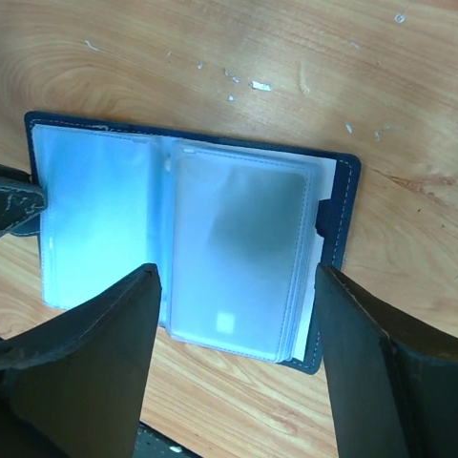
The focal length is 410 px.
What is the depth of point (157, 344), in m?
0.227
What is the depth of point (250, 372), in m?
0.214
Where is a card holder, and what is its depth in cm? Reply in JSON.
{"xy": [182, 209], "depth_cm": 17.9}
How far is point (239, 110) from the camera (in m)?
0.168
